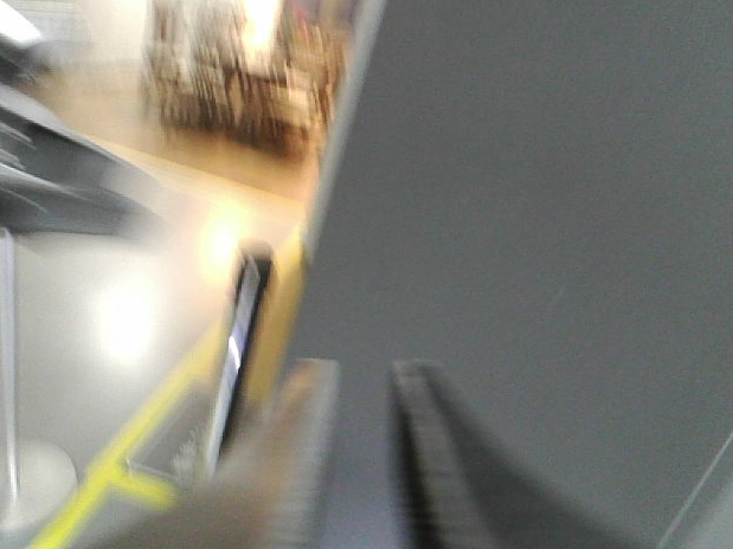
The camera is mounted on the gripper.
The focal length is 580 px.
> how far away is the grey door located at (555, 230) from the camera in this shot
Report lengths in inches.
19.7in.
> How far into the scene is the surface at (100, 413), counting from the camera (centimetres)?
172.1cm.
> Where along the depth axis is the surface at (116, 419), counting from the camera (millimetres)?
1717mm.
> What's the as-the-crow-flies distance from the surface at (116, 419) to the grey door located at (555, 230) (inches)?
61.9in.
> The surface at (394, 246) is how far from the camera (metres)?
0.518m.
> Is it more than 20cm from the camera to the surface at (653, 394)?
Yes.
